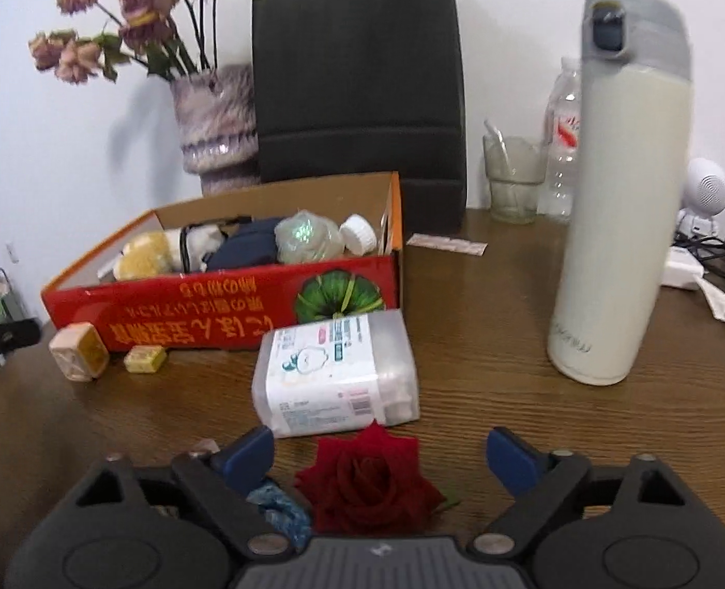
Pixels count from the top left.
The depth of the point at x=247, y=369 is 25.3 centimetres.
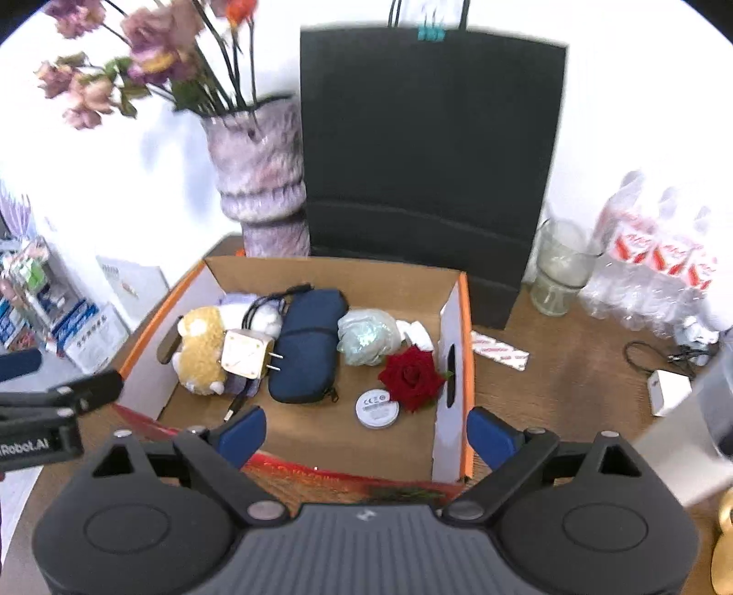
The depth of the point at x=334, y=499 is 26.1 centimetres.
